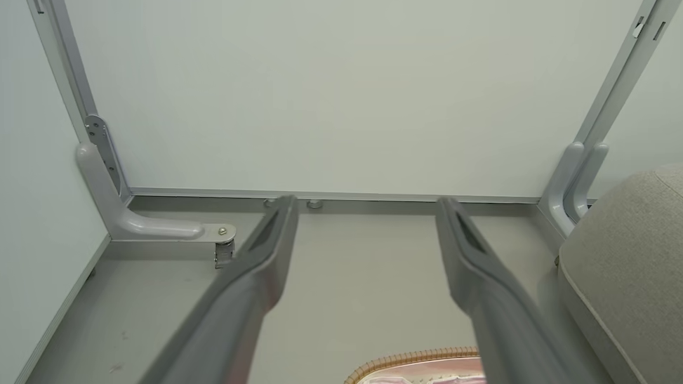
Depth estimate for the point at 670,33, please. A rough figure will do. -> ~25 in
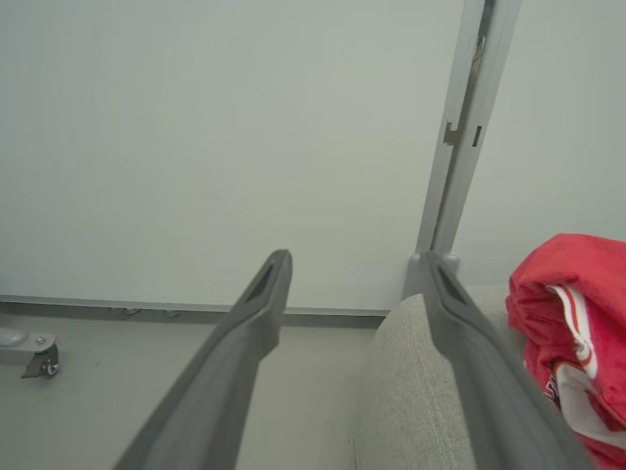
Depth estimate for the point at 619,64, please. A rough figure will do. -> ~19 in
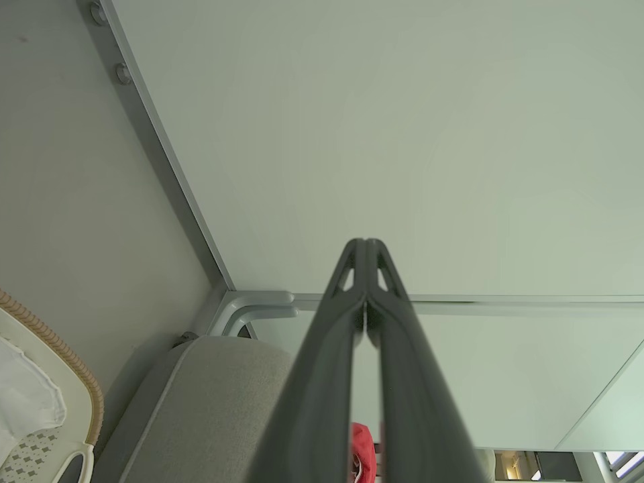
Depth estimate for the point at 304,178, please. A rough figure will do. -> ~27 in
